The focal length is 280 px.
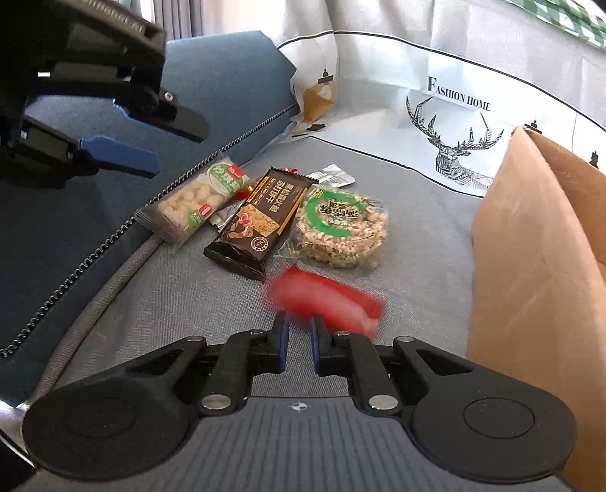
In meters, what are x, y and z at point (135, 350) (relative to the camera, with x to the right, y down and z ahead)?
(-0.117, 0.068, 0.168)

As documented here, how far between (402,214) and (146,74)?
260 millimetres

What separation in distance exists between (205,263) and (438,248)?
0.701ft

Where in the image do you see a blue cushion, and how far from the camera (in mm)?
(212, 87), 250 mm

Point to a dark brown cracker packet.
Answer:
(258, 223)

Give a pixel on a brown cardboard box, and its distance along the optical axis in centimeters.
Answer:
(538, 273), 11.5 centimeters

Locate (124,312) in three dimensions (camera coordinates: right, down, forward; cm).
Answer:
(-13.9, 4.6, 19.0)

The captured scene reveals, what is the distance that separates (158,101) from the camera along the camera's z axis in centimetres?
10.2

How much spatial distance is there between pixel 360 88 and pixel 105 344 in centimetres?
51.0

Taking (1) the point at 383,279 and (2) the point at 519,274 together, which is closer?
(2) the point at 519,274

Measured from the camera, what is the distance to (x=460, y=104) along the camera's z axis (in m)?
0.389

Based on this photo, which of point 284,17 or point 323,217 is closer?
point 323,217

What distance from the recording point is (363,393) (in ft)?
0.196

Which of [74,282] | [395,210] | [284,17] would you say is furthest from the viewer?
[284,17]

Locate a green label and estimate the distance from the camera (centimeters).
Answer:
[341, 231], 22.5 centimeters

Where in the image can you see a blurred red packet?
(326, 299)

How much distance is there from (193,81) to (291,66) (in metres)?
0.203

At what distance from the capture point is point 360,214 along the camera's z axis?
0.241 m

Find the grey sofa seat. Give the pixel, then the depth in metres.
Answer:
[417,242], 0.253 metres

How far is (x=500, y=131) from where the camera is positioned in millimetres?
376

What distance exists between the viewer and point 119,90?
0.083 meters

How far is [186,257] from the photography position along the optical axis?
231mm

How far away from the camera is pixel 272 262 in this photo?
226 mm
